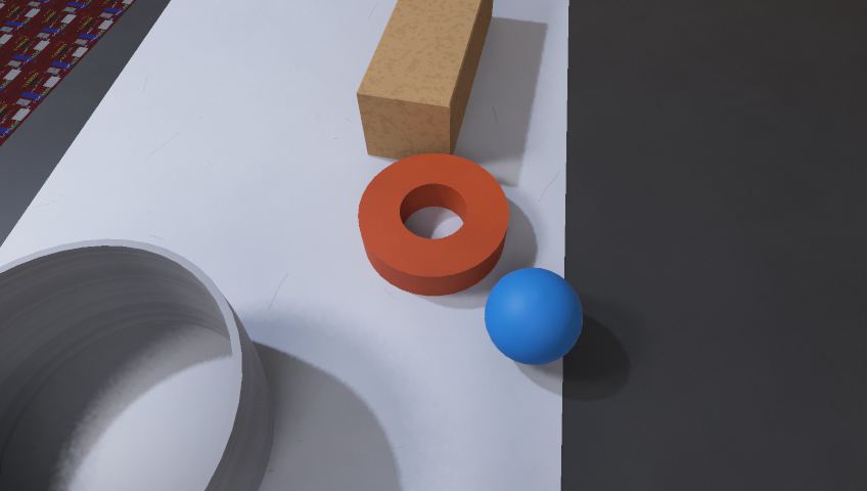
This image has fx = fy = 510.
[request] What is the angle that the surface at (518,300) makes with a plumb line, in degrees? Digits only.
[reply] 66
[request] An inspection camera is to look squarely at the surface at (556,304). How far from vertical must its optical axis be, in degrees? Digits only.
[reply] 21
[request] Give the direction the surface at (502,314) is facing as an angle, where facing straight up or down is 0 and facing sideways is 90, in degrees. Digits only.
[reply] 50
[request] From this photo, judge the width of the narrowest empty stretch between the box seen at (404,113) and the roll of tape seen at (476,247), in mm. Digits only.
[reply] 6
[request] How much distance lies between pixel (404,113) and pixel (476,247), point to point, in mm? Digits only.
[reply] 77
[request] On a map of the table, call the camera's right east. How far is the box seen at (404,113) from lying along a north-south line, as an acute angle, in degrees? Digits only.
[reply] 15
